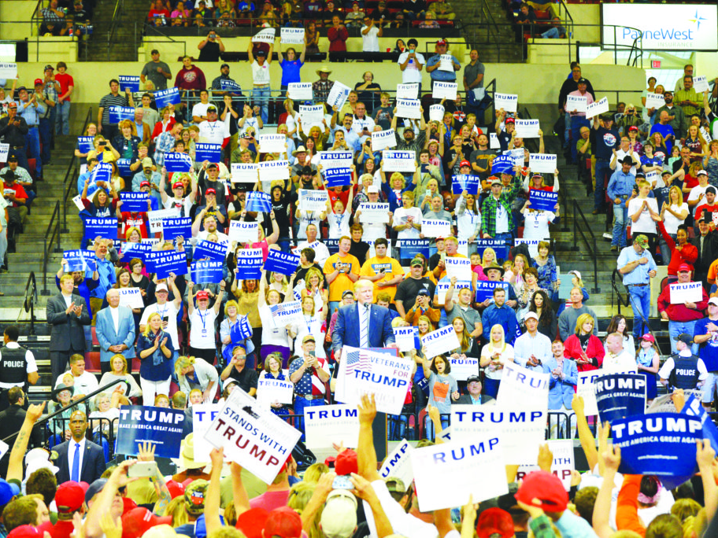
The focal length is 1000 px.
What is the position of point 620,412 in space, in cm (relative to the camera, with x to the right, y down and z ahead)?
(175, 96, 669)

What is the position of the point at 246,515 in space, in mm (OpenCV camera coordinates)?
(-552, 1206, 4912)

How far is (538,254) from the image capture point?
15363 millimetres

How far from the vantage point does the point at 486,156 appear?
18.2 m

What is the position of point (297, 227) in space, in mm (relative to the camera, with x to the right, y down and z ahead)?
(-1015, -688, 16707)

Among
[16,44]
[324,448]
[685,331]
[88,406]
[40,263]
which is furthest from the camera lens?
[16,44]

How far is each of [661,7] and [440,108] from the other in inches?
441

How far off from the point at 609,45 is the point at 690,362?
15287 mm

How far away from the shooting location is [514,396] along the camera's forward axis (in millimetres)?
7123

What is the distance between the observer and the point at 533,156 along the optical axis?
17.7 metres

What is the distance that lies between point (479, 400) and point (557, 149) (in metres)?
11.0

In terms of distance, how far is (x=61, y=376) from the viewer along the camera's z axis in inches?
506

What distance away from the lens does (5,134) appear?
1919cm

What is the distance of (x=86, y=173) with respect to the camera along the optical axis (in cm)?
1735

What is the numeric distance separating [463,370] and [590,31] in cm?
1698

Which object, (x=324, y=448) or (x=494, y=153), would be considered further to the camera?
(x=494, y=153)

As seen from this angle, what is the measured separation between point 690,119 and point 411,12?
8312 mm

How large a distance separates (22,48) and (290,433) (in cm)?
2113

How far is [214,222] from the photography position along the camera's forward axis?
15.4m

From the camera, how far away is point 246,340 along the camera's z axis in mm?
13456

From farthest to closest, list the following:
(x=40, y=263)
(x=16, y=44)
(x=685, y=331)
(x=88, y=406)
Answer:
(x=16, y=44) > (x=40, y=263) > (x=685, y=331) > (x=88, y=406)

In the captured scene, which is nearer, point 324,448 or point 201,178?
point 324,448

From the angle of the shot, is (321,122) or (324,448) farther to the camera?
(321,122)
